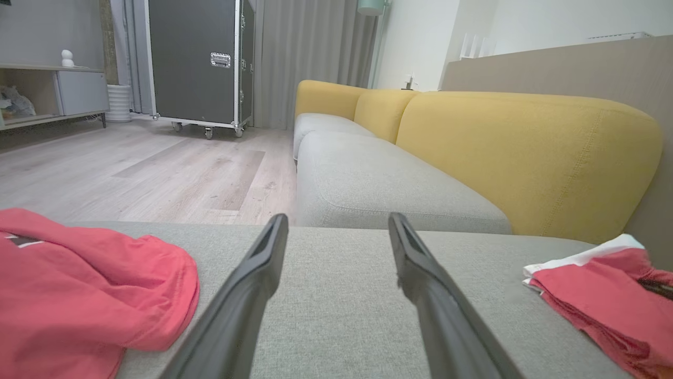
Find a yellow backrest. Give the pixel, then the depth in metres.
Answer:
(526, 152), 0.728 metres

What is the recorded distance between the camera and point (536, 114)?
723 mm

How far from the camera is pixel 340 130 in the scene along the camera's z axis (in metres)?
1.692

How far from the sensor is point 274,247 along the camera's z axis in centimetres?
8.3

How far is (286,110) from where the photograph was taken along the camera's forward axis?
11.236 feet

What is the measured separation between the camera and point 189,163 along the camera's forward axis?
1.688 m

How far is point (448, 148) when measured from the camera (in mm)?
1094

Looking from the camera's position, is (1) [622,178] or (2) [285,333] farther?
(1) [622,178]

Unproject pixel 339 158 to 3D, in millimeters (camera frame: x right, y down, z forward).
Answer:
(10, -149, 906)

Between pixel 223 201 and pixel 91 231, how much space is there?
1.056 metres

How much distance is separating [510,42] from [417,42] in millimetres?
802

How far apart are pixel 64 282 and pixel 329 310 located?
7.83 inches

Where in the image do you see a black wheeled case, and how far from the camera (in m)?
(200,58), 2.094 m

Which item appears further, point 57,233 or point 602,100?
point 602,100

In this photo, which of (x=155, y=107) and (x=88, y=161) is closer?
(x=88, y=161)

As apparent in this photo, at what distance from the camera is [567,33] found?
1176 mm

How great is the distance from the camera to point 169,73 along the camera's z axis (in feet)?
6.879

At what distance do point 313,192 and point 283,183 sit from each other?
0.968m

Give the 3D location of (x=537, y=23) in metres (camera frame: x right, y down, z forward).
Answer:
(1.088, -0.962, 1.335)

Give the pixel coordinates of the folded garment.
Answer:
(604,295)
